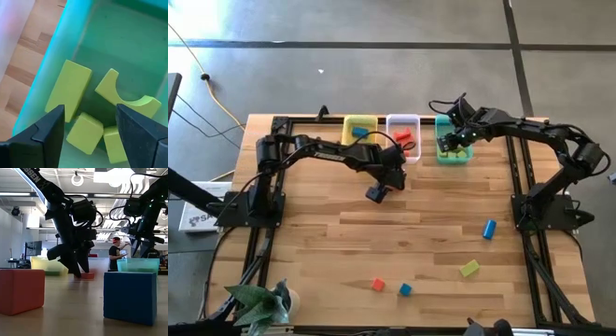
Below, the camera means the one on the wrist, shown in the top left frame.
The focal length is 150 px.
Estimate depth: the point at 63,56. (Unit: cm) Roughly 16.0 centimetres from the viewpoint.
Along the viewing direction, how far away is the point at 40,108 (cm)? Estimated at 15.5 centimetres.
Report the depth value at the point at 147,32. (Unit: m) 0.182 metres.
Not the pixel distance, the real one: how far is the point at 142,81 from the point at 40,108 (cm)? It's about 12.0 centimetres.
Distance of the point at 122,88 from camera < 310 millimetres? Yes
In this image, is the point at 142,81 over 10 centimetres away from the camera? Yes
